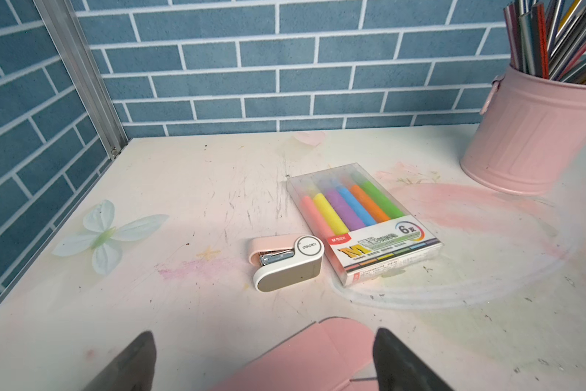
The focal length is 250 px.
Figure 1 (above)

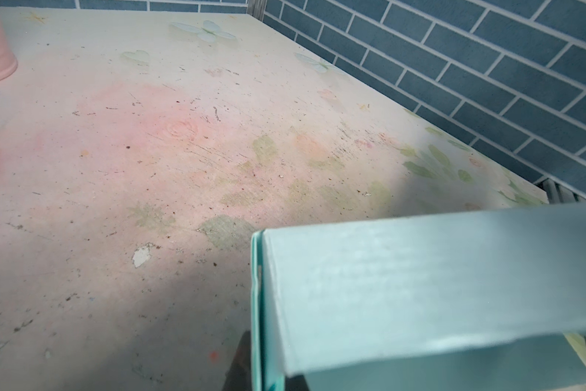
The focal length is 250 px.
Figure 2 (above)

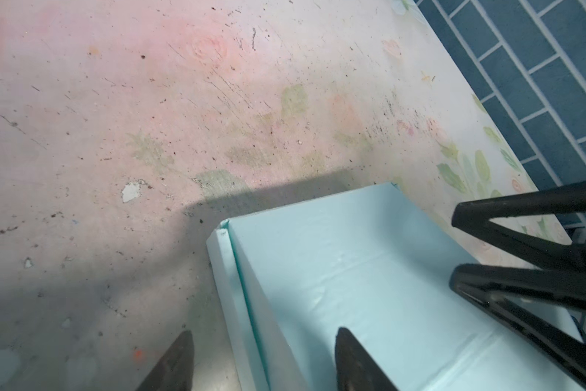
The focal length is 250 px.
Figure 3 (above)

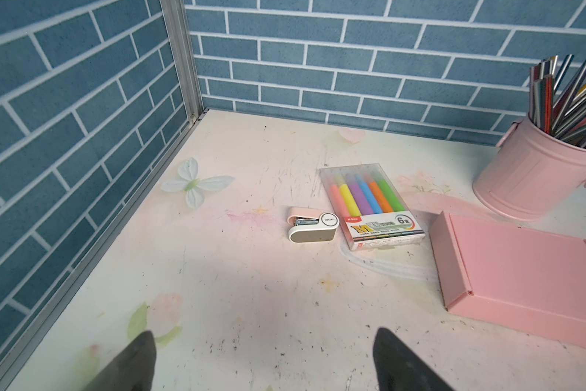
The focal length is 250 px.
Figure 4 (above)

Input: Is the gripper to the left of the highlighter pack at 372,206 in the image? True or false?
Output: true
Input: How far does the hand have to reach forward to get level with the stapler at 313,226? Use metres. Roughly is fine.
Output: 0.21
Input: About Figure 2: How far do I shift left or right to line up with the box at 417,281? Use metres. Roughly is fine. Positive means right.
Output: 0.04
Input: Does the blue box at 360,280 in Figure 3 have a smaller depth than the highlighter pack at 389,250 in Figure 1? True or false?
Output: true
